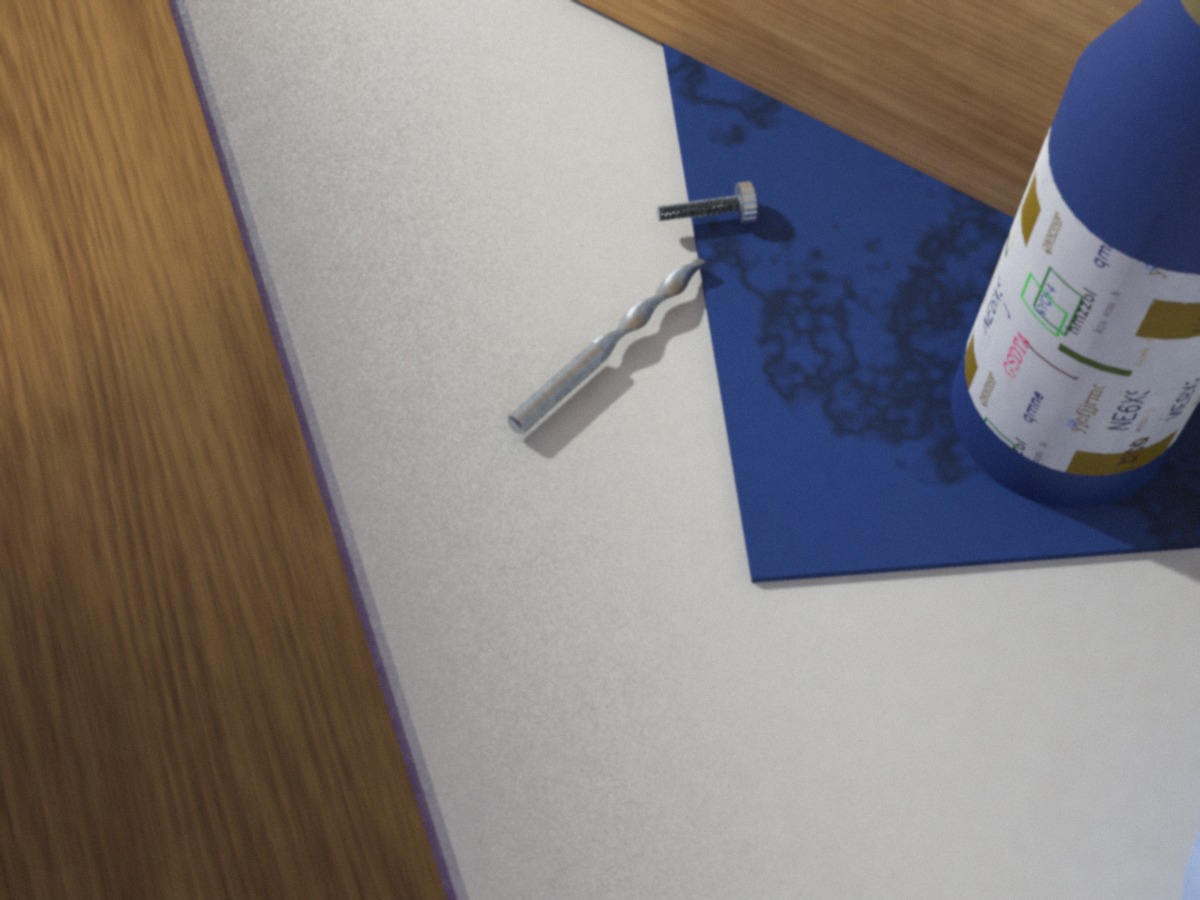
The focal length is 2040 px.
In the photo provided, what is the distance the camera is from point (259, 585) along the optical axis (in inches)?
48.55

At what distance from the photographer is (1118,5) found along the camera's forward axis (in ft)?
1.37

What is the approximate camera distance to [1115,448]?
422mm

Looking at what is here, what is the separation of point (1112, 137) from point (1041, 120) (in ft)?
0.33

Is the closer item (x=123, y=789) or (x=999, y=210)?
(x=999, y=210)

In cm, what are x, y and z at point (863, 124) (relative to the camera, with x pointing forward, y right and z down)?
(48.7, 6.3, -7.8)

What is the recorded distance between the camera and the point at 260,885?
114.0 centimetres

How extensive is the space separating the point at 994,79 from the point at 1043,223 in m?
0.08

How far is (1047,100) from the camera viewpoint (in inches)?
17.65

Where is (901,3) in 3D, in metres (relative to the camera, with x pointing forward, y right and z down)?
(0.450, 0.067, -0.099)

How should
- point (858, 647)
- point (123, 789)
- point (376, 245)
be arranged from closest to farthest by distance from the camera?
point (858, 647)
point (376, 245)
point (123, 789)

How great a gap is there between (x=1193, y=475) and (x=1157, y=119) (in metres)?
0.12

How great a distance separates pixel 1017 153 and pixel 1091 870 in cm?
16.3

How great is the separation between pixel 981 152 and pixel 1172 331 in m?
0.10

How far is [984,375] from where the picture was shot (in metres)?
0.43

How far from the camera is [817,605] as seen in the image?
0.43 metres

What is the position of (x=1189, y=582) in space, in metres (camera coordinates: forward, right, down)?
(0.440, 0.127, 0.029)

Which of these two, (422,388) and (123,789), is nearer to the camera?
(422,388)

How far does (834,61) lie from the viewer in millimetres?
476

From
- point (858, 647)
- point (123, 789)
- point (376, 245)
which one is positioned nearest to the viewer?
point (858, 647)

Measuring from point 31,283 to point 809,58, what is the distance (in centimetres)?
95.2

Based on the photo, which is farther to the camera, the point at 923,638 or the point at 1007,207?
the point at 1007,207

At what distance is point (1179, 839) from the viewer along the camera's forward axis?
410mm
